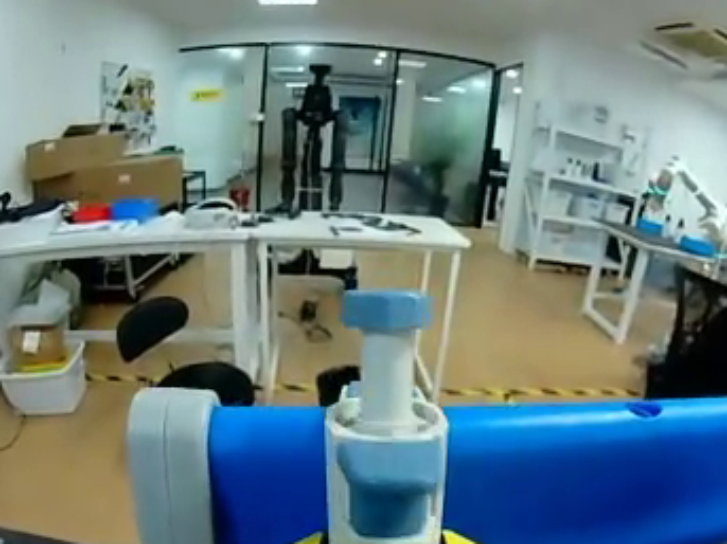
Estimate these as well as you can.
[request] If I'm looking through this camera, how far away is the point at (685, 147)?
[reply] ~162.2 inches
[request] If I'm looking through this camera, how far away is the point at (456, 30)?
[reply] ~193.7 inches
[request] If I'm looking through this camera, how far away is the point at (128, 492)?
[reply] ~49.3 inches
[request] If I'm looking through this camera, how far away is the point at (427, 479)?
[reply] ~3.0 inches
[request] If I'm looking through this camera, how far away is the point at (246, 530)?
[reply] ~3.9 inches
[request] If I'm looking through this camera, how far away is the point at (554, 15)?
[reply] ~140.9 inches
